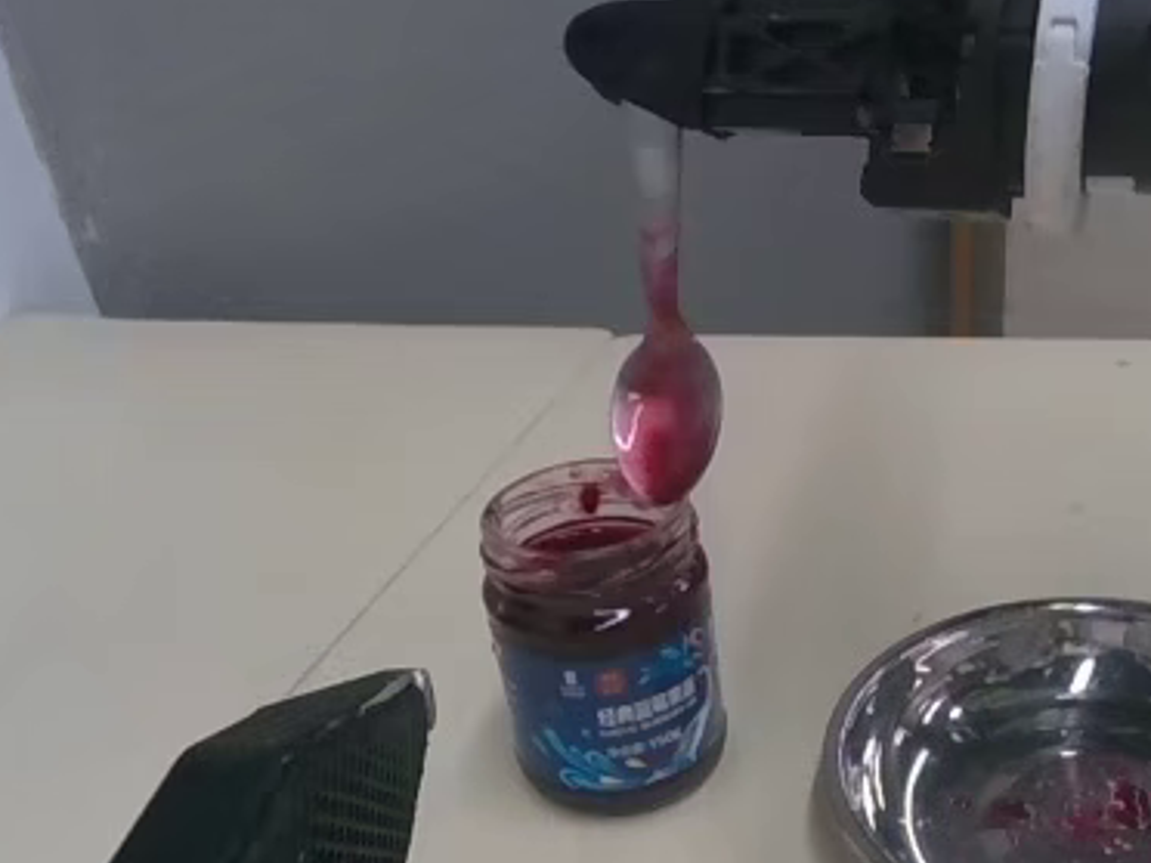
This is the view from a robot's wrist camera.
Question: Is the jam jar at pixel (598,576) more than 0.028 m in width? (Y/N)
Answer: Y

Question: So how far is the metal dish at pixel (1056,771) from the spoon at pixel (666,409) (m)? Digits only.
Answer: 0.139

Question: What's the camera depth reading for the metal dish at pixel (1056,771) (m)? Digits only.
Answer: 0.313

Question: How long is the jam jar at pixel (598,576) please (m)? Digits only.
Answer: 0.090

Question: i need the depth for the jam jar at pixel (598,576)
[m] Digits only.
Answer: 0.281

